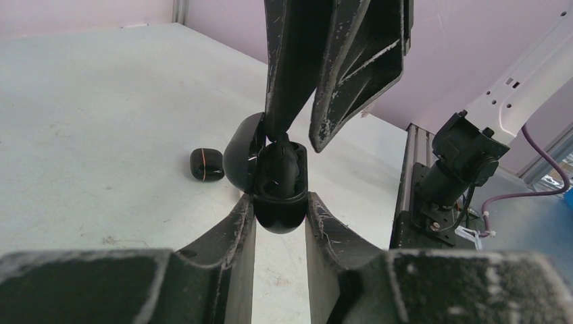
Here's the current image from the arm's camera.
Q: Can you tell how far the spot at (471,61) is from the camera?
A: Estimated at 646 mm.
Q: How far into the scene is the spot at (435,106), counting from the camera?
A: Roughly 721 mm from the viewpoint.
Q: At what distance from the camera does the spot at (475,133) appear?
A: Somewhere near 399 mm.
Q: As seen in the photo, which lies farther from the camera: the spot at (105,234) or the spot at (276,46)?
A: Looks like the spot at (105,234).
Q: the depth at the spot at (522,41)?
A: I'd estimate 595 mm.
